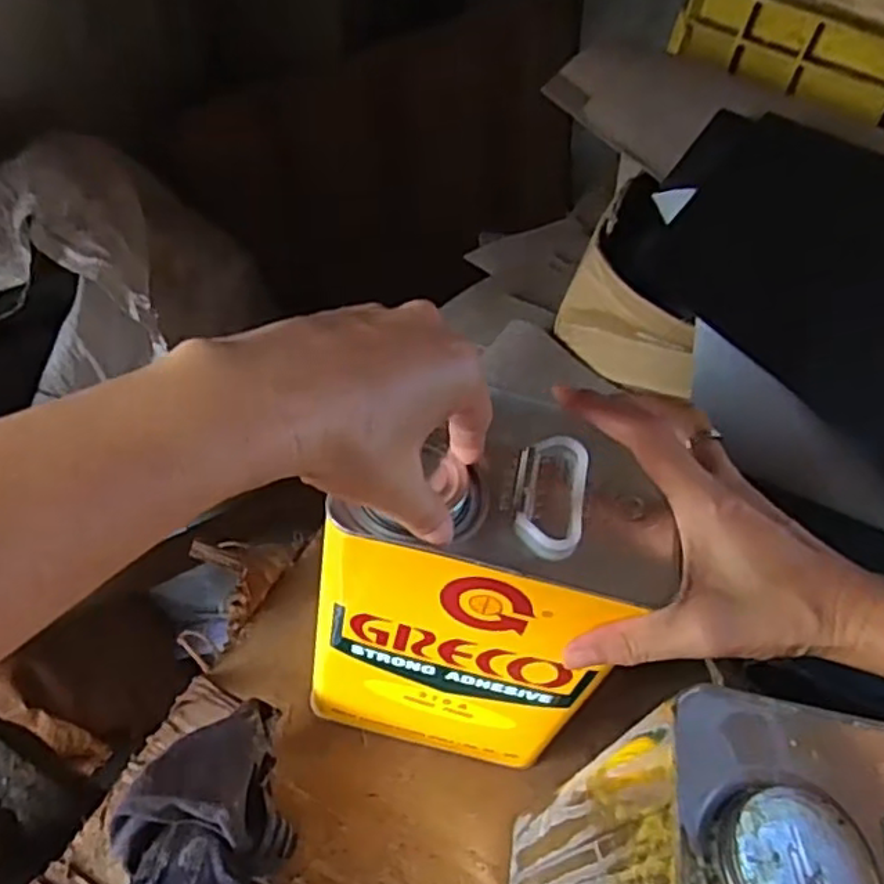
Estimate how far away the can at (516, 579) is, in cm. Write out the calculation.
Endpoints: (496, 389), (496, 764)
Real span ≈ 21.0 cm
Span in the image = 764 − 389 = 375 px
Focal length ≈ 780 px
Distance = focal length × real span ÷ span in the image = 780 × 21.0 ÷ 375 = 43.7 cm
